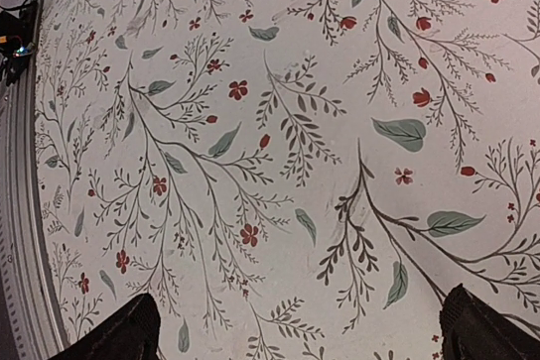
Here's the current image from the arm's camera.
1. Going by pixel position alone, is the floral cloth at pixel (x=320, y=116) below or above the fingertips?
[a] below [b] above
[b]
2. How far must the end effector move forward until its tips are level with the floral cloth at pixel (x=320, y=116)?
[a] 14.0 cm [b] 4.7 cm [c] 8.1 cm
[a]
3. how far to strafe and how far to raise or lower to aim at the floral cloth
right by 1.4 cm; up by 1.0 cm
